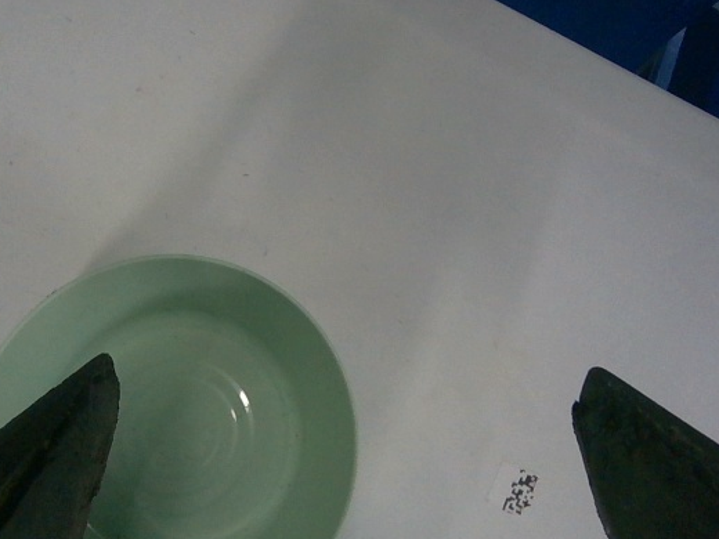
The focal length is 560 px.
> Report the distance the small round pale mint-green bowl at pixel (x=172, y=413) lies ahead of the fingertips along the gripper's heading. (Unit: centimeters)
7.4
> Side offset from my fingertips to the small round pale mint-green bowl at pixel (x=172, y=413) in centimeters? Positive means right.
-5.9
